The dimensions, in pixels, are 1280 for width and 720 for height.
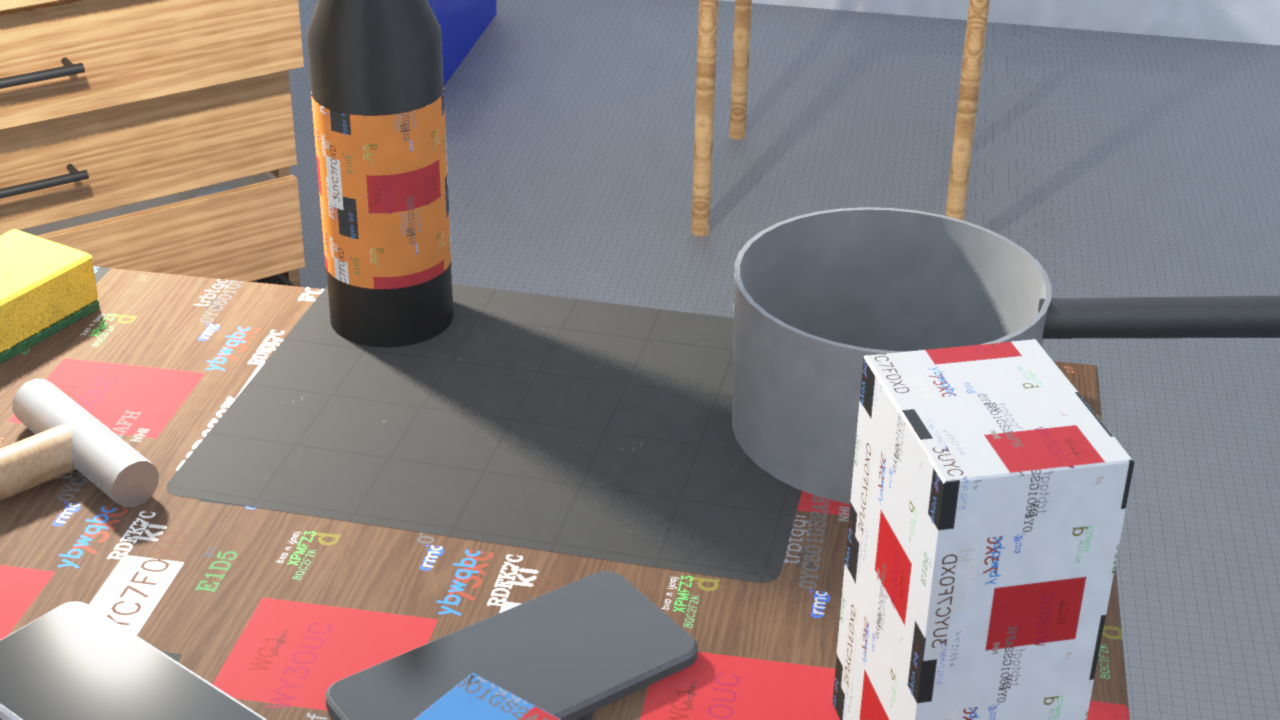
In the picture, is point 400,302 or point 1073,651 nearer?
point 1073,651

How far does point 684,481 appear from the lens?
95.8 centimetres

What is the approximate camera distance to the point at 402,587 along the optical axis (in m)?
0.875

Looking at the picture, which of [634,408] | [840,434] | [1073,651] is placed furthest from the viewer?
[634,408]

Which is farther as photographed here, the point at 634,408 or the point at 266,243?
the point at 266,243

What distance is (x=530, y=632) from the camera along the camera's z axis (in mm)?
834

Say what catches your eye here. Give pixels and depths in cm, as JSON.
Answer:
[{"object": "phone", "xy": [533, 655], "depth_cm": 82.0}, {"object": "hammer", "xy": [71, 449], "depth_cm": 94.2}]

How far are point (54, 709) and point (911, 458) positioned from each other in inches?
15.52

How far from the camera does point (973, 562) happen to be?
2.162 feet

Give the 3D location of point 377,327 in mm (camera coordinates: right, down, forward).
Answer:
(-157, -19, 1069)

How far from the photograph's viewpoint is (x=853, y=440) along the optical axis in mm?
920

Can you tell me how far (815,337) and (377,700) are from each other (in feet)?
0.933

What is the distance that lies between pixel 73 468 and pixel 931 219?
0.496m

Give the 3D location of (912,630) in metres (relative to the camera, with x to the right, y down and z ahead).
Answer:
(0.105, 0.104, 0.686)

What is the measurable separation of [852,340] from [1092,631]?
0.404m

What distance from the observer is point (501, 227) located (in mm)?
2745

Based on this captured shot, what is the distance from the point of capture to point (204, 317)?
1105 millimetres

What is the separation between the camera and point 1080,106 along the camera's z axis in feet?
10.506
